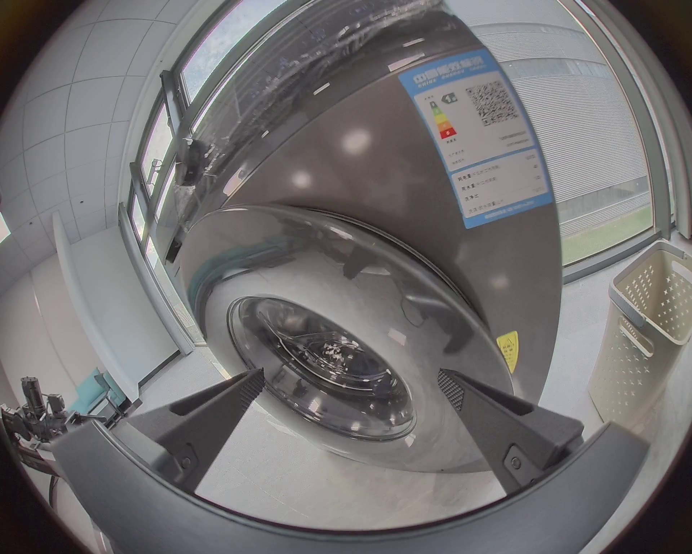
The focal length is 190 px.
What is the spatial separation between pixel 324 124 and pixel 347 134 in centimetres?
2.0

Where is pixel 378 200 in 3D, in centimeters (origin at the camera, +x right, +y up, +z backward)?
(2.2, 5.3, -12.3)

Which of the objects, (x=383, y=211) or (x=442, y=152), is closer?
(x=442, y=152)

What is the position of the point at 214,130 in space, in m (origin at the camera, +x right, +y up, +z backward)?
(-0.139, 0.154, -0.138)

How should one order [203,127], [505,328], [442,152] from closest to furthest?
[442,152], [505,328], [203,127]

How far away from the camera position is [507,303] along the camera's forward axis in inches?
4.53

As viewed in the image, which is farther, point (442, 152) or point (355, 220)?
point (355, 220)

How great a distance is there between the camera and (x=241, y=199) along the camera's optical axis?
0.17 m

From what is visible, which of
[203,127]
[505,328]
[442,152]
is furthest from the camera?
[203,127]

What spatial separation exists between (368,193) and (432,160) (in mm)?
47

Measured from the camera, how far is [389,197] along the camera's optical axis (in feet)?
0.39

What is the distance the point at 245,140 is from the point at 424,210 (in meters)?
0.16

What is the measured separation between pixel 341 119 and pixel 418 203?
79mm

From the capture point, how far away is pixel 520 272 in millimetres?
103

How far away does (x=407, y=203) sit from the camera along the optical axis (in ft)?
0.38

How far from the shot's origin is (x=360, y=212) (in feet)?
0.43

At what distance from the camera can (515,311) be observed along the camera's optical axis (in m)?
0.11

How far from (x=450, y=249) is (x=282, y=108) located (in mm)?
165

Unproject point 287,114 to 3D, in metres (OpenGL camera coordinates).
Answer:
(-0.046, 0.125, -0.112)

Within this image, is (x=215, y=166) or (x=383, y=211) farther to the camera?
(x=215, y=166)

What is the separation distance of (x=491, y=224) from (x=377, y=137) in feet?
0.30

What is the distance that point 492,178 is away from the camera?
8.9 centimetres

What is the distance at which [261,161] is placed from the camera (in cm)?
13.9
